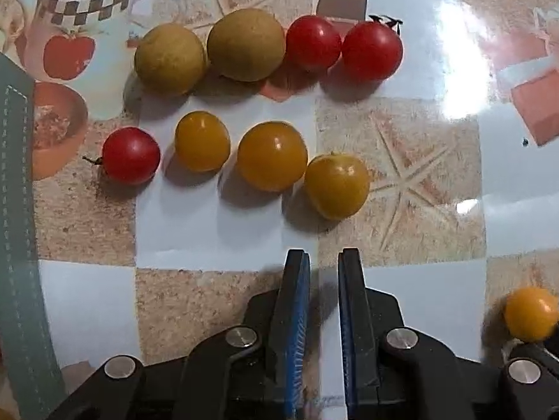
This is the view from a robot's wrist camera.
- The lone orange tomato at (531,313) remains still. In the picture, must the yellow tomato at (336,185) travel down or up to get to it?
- Down
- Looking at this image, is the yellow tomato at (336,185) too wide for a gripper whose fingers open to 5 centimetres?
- No
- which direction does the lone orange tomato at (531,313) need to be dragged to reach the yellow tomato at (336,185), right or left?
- Left
